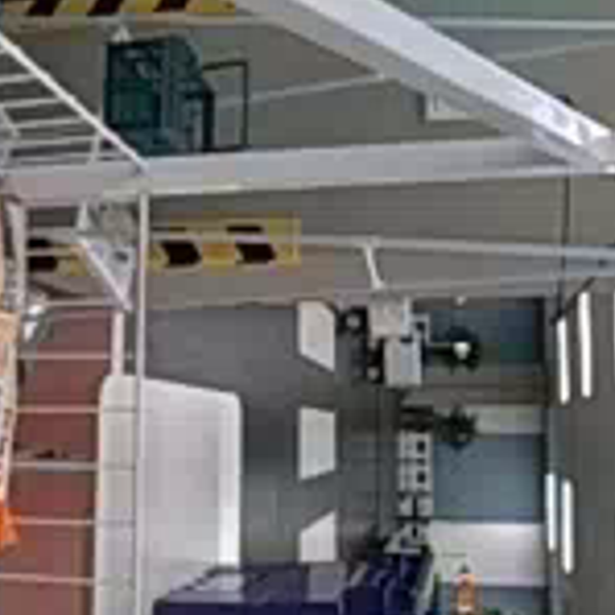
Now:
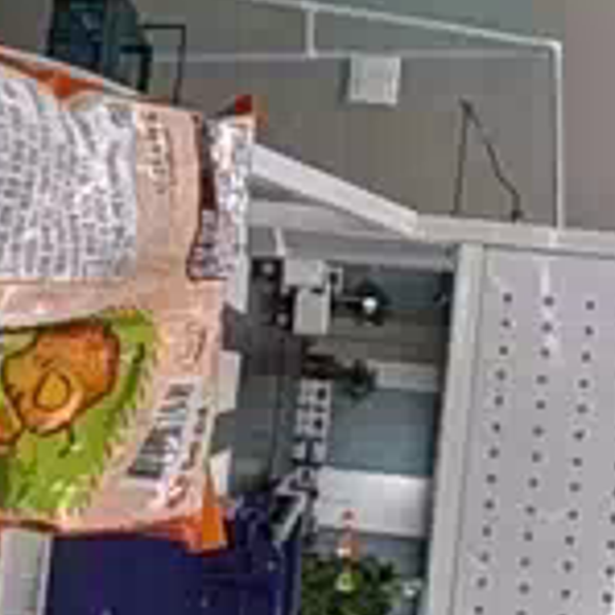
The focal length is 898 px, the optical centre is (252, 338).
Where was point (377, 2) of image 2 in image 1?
[447, 12]
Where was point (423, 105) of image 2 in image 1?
hidden
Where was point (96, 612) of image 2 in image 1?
out of view
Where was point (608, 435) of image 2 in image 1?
out of view
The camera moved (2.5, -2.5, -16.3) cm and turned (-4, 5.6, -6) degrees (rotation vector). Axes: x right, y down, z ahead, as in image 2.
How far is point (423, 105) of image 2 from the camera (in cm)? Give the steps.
In image 1: hidden, so can't triangulate
Estimated depth ≈ 216.8 cm
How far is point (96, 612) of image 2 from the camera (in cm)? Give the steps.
In image 1: out of view, so can't triangulate
Estimated depth ≈ 119.3 cm
